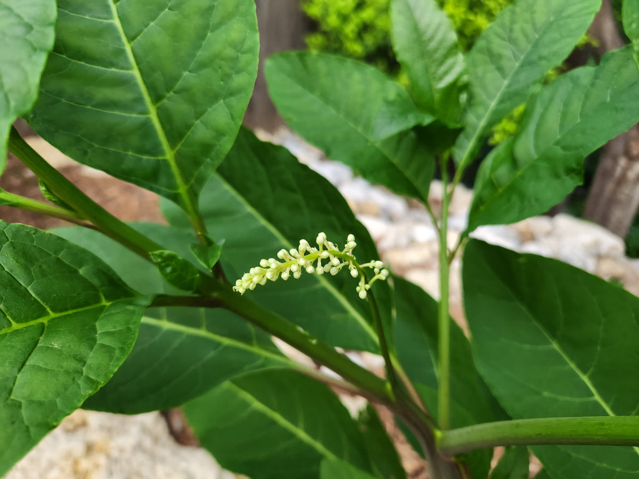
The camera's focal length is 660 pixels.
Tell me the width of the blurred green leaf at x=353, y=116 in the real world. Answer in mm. Best guess: 55 mm.
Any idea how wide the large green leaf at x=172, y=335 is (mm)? Around 85 mm across.
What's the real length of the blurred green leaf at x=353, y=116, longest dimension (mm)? My estimate is 111 mm.
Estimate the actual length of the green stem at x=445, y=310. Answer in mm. Best guess, 141 mm.
